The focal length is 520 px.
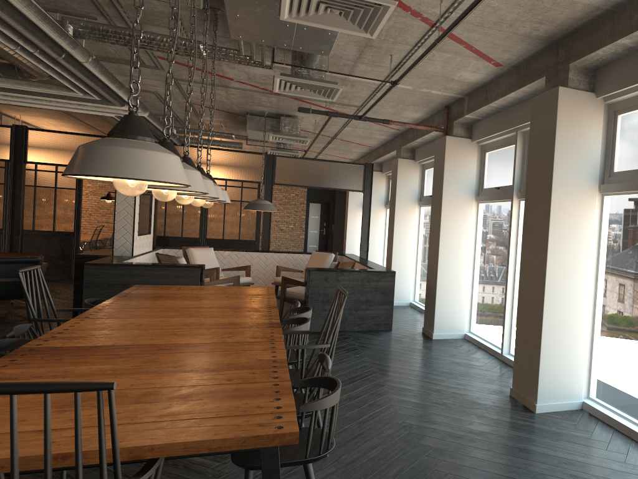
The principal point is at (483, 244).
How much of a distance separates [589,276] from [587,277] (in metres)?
0.02

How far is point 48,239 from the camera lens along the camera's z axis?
9.87m

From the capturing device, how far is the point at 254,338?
288 centimetres

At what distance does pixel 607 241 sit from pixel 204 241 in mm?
9478

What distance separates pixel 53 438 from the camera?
1.50 m

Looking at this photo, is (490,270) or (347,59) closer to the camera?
(347,59)

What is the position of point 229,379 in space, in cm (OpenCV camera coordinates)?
(-104, 55, 213)

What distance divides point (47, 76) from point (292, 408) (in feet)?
18.8

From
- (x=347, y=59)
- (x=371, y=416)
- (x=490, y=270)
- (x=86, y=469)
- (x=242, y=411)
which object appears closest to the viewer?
(x=242, y=411)

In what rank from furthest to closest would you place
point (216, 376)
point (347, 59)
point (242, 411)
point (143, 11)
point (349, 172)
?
point (349, 172) > point (347, 59) > point (143, 11) > point (216, 376) > point (242, 411)

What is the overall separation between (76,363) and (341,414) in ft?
6.61

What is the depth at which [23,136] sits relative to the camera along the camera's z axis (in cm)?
882

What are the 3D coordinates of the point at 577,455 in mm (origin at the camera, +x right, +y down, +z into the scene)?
(640, 1416, 3483)

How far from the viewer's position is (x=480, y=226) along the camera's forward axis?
6.94 m

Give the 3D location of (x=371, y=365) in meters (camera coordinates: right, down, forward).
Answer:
(-1.16, 1.25, 5.38)

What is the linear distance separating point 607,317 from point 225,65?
4849mm

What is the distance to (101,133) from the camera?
11595mm

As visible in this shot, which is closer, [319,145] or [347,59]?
[347,59]

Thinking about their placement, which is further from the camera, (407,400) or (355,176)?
(355,176)

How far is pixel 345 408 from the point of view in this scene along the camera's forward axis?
4.08 meters

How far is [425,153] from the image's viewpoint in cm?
892

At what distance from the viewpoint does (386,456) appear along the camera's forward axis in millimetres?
3282

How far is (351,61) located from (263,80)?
5.36 feet
